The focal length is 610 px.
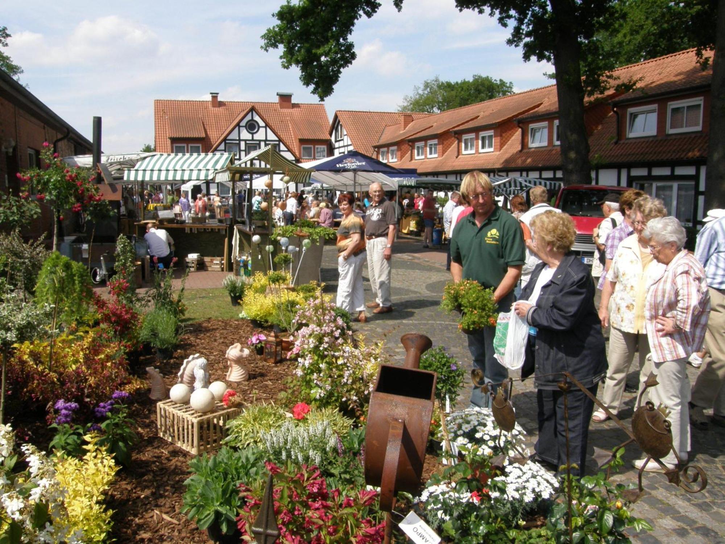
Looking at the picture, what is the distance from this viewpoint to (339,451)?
381 centimetres

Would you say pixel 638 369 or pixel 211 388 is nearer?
pixel 211 388

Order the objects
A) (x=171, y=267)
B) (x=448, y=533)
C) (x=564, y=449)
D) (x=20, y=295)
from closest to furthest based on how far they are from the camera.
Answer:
(x=448, y=533), (x=564, y=449), (x=20, y=295), (x=171, y=267)

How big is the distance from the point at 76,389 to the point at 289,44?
16.2 metres

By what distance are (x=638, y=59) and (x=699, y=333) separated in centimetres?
4150

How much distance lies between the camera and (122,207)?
2291 centimetres

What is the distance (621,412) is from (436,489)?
10.3 ft

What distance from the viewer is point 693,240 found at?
1855 centimetres

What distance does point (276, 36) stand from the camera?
18.6 metres

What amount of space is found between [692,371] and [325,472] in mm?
5053

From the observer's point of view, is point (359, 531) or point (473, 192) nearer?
point (359, 531)

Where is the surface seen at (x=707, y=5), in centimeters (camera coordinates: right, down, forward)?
(913, -705, 1605)

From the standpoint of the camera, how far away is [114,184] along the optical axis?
56.0 ft

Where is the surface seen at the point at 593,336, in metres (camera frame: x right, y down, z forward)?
(1.45, 0.40, 3.79)

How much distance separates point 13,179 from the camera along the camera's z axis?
578 inches

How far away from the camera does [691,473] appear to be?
4344 mm

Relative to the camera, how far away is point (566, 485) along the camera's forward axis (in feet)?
9.27

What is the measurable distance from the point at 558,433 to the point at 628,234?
11.6ft

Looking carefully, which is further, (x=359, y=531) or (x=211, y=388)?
(x=211, y=388)

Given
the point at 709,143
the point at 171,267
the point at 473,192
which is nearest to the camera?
the point at 473,192

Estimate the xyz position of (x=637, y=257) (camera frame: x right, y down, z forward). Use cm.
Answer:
(222, -12, 489)

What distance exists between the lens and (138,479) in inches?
152

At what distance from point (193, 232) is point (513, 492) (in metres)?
12.8
